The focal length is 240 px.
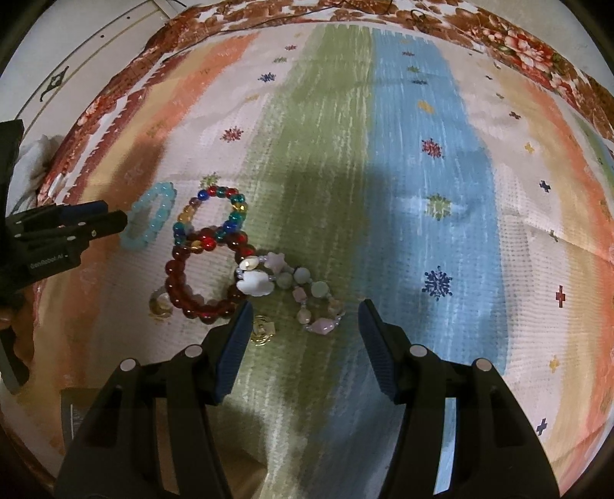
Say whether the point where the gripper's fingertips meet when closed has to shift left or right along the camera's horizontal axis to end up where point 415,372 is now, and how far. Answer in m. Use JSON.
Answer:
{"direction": "right", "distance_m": 0.036}

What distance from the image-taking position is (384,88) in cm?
21.1

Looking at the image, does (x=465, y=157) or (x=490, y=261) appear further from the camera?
(x=465, y=157)

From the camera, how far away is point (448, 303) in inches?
5.16

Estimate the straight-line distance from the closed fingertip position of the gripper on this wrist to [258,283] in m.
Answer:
0.039

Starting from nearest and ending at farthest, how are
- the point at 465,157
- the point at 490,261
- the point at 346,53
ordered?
the point at 490,261, the point at 465,157, the point at 346,53

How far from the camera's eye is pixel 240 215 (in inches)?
6.61

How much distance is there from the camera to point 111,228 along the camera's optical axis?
14.5 centimetres

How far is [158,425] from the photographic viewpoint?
0.385ft

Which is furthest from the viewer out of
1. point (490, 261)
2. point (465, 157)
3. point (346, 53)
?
point (346, 53)

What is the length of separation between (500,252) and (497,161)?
9.9 centimetres

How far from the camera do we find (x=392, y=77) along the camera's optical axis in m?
0.221

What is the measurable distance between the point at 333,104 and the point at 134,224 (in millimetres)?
234

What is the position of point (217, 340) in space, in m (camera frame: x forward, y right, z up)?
(0.082, -0.035, -0.036)

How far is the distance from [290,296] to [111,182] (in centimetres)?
28.2

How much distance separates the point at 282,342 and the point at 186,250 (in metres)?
0.094

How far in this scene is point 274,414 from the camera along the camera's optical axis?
12.0 cm

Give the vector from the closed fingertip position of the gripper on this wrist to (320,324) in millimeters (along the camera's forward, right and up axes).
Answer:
(7, 7, -9)

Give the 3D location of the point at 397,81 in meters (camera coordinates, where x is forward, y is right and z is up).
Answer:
(0.215, 0.109, 0.200)

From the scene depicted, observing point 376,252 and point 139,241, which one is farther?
point 139,241

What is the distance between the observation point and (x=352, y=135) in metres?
0.189

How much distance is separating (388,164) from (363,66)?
180 mm

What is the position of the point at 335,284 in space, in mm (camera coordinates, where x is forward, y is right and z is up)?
(147, 18, -22)

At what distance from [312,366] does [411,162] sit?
0.169m

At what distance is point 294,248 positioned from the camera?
160 mm

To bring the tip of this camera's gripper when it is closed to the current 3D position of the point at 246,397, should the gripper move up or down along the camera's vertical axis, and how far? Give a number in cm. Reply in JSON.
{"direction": "down", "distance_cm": 5.9}

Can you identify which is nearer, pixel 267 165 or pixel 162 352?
pixel 162 352
